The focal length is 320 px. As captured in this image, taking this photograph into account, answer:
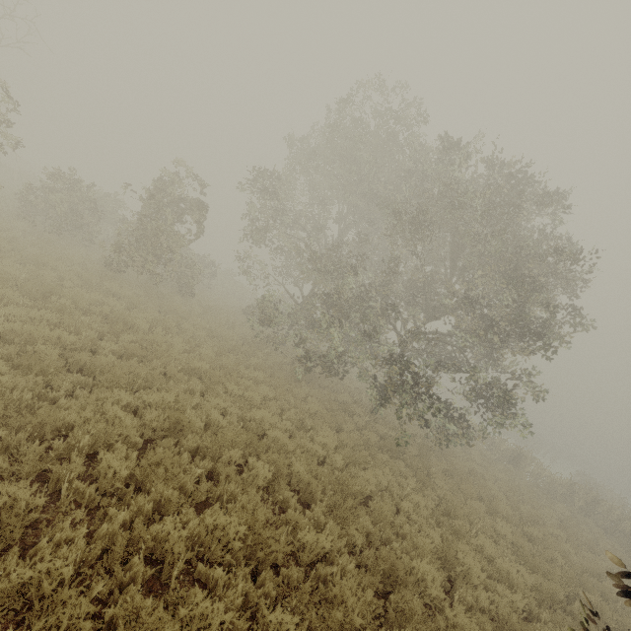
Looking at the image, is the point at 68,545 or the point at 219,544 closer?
the point at 68,545

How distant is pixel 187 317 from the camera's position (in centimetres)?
1516

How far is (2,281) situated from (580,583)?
1784cm

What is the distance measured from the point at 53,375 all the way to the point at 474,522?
11.7 metres

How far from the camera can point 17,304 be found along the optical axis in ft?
26.7

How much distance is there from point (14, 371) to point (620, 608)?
16543 mm

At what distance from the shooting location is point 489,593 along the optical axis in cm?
654

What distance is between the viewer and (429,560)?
6.38 metres

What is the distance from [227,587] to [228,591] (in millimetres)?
48

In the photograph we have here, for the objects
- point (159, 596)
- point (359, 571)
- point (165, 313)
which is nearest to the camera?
point (159, 596)

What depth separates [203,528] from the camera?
4.48 m

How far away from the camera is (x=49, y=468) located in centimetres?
459

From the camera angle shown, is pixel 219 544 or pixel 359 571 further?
pixel 359 571

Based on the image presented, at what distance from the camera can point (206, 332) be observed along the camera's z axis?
43.6 ft

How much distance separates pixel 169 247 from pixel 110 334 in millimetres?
7335

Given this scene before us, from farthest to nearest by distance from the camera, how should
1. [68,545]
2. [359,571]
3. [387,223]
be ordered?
[387,223], [359,571], [68,545]

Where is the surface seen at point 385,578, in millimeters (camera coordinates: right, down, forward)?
(1219, 4606, 5531)

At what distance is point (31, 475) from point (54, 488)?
35cm

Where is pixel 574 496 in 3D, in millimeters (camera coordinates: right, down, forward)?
(15868, 11092, 19344)

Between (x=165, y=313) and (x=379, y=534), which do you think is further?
(x=165, y=313)

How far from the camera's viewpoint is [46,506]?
13.4 feet

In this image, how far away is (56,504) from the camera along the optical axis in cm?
414
